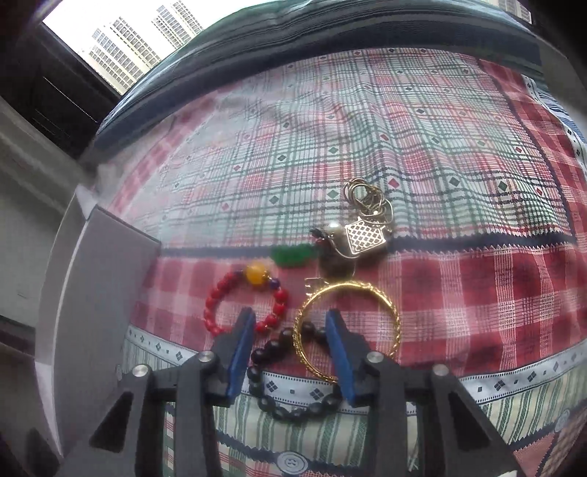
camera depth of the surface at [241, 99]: 11.0 in.
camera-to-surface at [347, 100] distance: 8.1 in.
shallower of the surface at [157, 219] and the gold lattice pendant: The gold lattice pendant.
